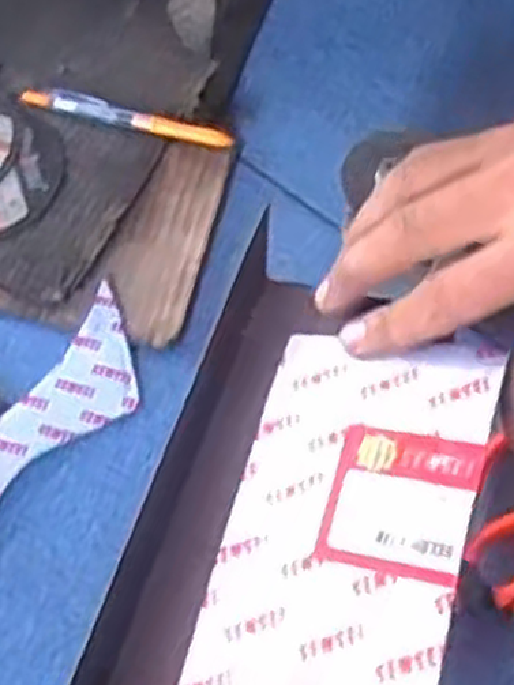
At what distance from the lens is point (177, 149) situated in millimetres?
632

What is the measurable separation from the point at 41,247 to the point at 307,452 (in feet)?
0.930

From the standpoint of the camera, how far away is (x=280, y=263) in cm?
61.9

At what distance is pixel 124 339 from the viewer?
0.586 meters

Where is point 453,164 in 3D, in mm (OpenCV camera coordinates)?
(71, -65, 365)

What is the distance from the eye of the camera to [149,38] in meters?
0.674

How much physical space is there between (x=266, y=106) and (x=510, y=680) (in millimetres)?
365

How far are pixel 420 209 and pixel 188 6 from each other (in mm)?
340

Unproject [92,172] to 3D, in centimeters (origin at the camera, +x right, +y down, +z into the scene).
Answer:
(-10.2, -10.6, 62.3)

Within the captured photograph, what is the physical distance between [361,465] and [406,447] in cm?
1.7

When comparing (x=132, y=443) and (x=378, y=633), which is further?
(x=132, y=443)

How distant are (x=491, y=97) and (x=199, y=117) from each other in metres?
0.201

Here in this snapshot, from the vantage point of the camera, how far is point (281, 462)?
1.233 ft

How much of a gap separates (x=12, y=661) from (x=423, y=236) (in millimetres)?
308

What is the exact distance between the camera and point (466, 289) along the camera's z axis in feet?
1.150

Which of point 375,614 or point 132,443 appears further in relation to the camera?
point 132,443

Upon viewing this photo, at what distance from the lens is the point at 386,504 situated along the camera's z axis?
1.160 feet

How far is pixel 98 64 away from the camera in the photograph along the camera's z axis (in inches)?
26.31

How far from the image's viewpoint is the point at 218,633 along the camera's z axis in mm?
353

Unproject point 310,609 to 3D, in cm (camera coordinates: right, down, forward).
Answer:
(1.7, 8.5, 34.5)
